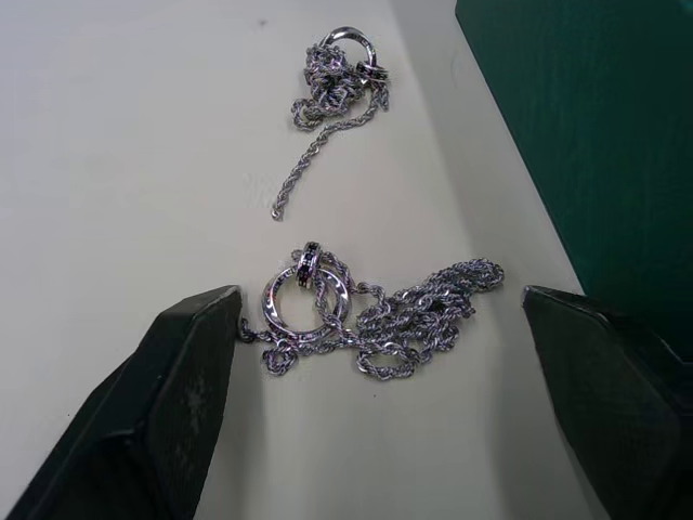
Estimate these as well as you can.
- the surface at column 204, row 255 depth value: 5 inches
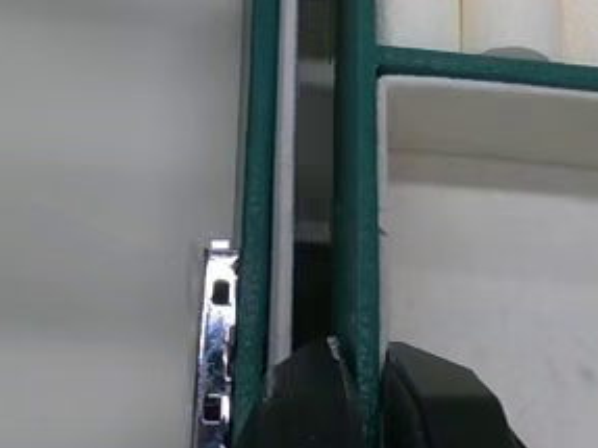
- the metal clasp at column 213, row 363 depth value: 4 inches
